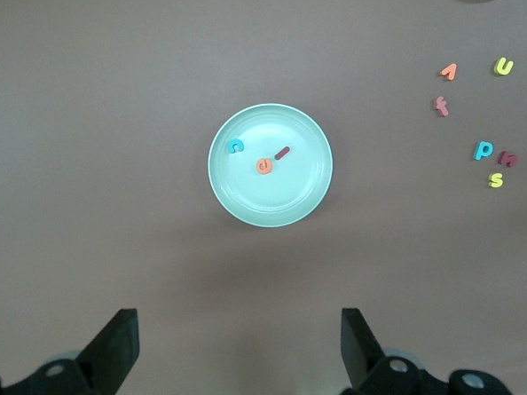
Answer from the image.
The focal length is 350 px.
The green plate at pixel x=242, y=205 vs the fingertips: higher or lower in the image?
In the image, the green plate at pixel x=242, y=205 appears higher than the fingertips.
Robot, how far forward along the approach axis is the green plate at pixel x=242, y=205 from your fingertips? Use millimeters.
The green plate: 405 millimeters.
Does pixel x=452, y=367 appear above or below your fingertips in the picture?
In the picture, pixel x=452, y=367 is below the fingertips.
